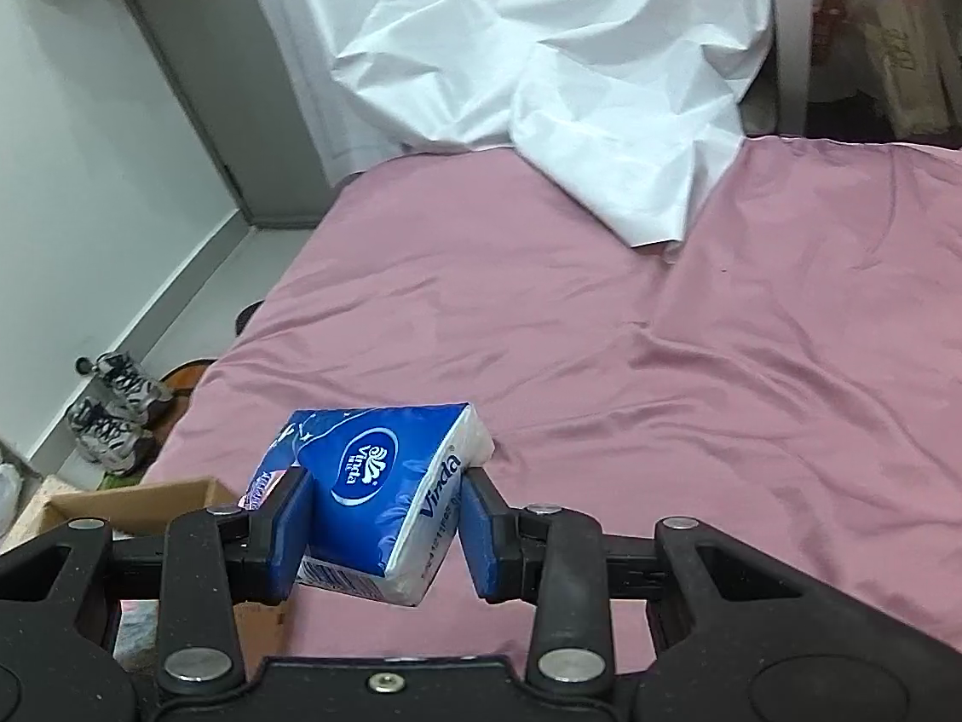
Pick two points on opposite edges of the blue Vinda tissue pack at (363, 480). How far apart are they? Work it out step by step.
Physical size ≈ 4.4 cm
Edges: (319, 588), (394, 408)
Apparent size = √((394 − 319)² + (588 − 408)²) = 195 px
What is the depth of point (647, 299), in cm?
42.8
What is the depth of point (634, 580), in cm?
8.5
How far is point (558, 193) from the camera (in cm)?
55.3
